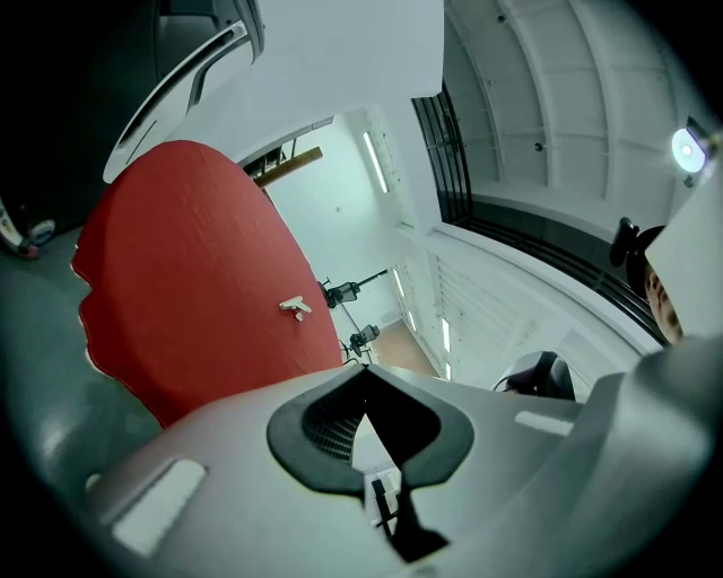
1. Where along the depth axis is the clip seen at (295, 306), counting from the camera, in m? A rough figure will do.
0.57 metres
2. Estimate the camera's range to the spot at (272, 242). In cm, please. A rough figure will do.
64 centimetres
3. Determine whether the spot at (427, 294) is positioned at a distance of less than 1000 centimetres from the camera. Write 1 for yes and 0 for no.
1
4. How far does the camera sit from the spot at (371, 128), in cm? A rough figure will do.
282 centimetres
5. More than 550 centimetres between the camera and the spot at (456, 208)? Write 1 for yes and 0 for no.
0
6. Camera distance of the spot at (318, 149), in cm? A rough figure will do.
194 centimetres
